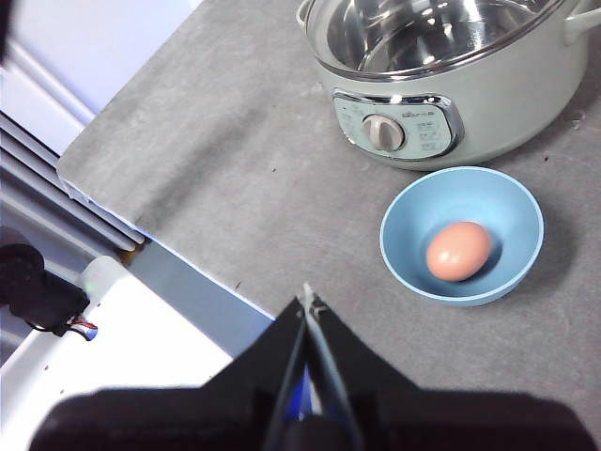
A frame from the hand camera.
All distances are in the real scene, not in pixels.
A straight line from the spot at 40,97 to the spot at 307,342 would be 60.3 in long.
In this image, the depth of the spot at 307,342 is roughly 4.5 in.
From the viewpoint of this photo, the spot at 40,97 is 52.2 in away.
The spot at 23,92 is at a depth of 50.7 in.
From the spot at 229,277 to the spot at 23,92 it is 47.9 in.
